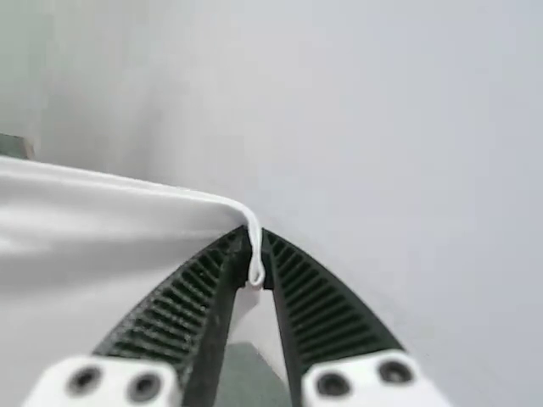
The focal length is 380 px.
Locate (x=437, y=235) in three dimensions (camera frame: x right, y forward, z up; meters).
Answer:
(0.220, 0.500, -0.048)

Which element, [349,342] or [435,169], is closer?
[349,342]

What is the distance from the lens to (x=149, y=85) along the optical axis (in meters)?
0.938

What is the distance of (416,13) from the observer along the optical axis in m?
0.522

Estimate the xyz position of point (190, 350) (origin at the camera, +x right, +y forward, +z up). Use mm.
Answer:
(-16, 82, -33)

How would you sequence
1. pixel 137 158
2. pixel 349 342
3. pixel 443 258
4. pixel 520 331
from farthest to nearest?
pixel 137 158 → pixel 443 258 → pixel 520 331 → pixel 349 342

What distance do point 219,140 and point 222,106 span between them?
0.068 m

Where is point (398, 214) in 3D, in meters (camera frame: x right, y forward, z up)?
(0.182, 0.534, -0.023)

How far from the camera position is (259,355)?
741 mm

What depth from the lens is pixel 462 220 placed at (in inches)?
18.86

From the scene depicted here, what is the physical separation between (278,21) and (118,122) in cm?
56.4

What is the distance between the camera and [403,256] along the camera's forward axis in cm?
52.9

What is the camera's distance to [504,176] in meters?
0.450

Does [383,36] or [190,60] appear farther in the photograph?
[190,60]

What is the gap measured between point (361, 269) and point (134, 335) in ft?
1.706

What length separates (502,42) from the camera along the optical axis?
0.451 m

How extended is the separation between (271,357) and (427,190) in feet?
1.382

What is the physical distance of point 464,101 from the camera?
18.87 inches

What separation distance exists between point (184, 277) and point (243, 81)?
67.3cm

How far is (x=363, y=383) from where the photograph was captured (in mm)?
73

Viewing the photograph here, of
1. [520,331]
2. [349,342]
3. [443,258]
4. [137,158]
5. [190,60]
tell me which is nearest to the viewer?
[349,342]

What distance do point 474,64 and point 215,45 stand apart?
49.5cm

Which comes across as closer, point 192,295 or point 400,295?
point 192,295
